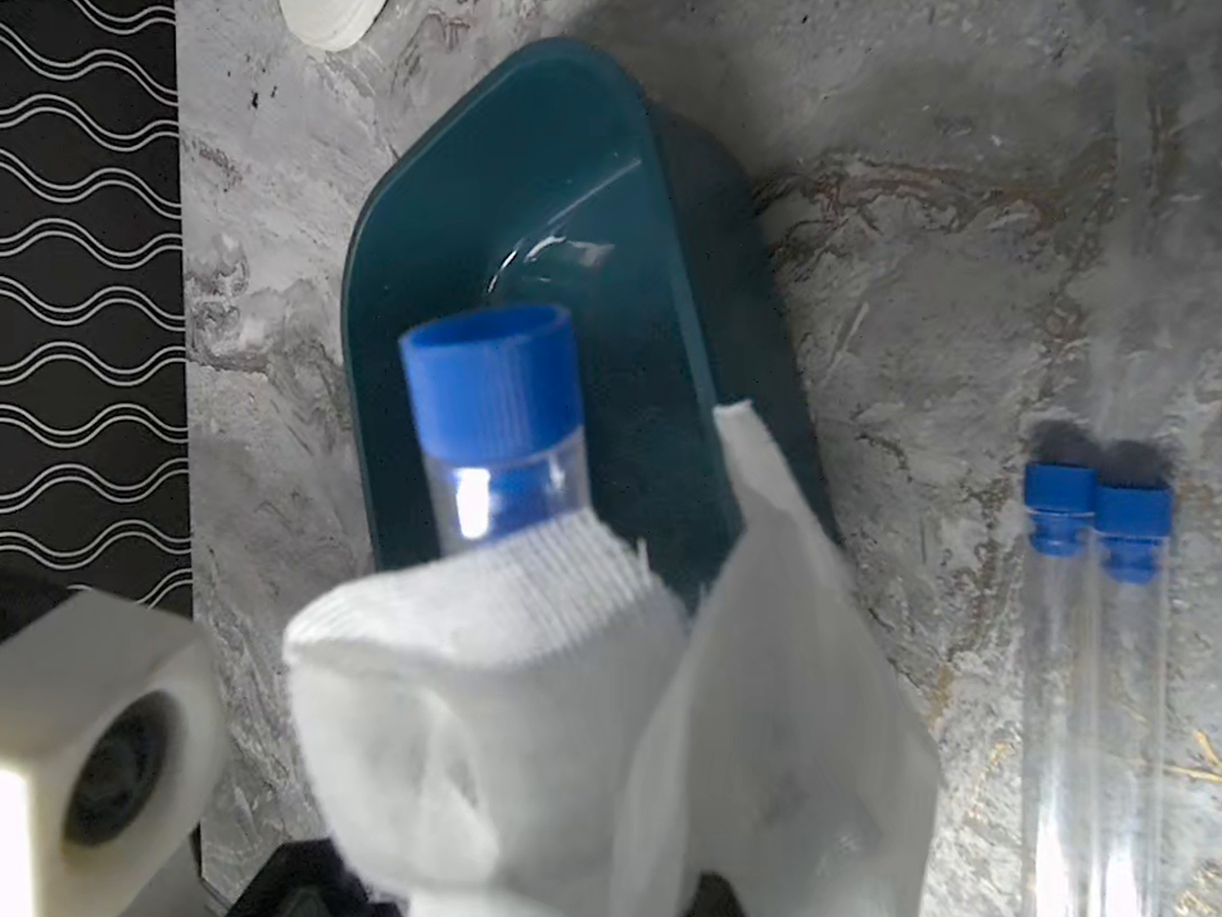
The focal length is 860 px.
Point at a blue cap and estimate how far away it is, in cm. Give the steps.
Position in the image: (492, 366)
Edge pixels: (411, 402), (578, 370)
Span in pixels = sqrt((578 - 411)^2 + (402 - 370)^2) = 170 px
Real span: about 2.1 cm
Distance = focal length * real span / span in pixels = 860 * 2.1 / 170 = 10.6 cm
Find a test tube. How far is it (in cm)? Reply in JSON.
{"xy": [1057, 591], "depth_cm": 21.5}
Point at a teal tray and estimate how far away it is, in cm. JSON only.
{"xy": [561, 194], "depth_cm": 32.2}
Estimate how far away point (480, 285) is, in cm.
35.6
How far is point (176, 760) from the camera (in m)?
0.125
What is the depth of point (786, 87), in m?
0.268
